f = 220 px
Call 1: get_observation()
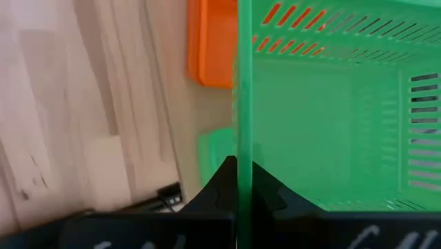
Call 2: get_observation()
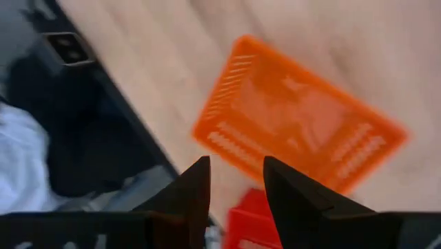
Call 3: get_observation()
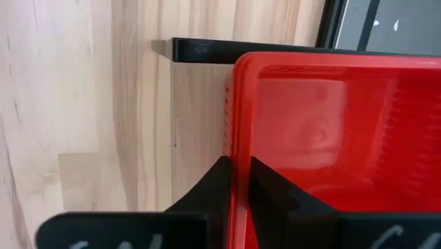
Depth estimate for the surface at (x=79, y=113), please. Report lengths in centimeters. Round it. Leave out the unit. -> 26
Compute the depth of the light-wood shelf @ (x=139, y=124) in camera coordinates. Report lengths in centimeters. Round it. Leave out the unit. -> 29
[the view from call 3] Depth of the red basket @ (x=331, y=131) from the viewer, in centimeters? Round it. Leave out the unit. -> 19
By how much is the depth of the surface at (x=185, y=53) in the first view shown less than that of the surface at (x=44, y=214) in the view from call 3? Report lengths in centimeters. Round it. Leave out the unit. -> 5
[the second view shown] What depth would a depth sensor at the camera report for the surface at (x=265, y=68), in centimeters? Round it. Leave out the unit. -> 23
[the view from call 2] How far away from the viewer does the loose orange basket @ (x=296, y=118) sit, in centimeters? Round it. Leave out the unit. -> 24
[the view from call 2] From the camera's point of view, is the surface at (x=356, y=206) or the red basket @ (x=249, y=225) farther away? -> red basket @ (x=249, y=225)
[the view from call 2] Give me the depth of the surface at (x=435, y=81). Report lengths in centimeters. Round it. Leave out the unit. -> 19
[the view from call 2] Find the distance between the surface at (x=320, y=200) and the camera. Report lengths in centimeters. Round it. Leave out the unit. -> 6
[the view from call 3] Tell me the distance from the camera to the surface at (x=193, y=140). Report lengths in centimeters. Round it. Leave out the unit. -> 16
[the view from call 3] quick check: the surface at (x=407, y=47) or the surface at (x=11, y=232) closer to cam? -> surface at (x=11, y=232)
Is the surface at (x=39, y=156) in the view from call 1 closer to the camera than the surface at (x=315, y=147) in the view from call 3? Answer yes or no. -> no
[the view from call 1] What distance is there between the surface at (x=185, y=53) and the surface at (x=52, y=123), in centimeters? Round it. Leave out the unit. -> 21
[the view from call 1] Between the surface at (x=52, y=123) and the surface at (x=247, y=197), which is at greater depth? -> surface at (x=52, y=123)
